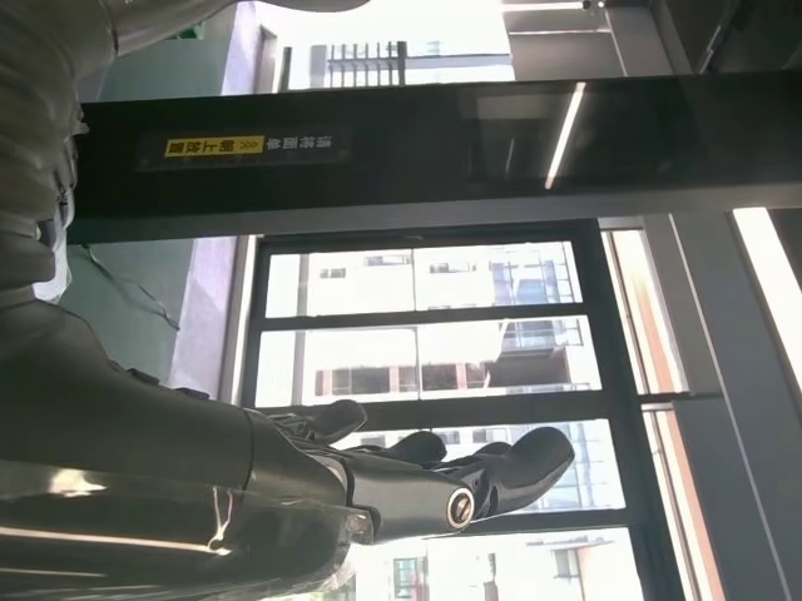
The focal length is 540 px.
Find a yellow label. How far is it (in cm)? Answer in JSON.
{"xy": [247, 144], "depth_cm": 47.0}
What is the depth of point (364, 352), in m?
2.751
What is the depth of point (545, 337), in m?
2.750
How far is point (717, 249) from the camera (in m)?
2.643
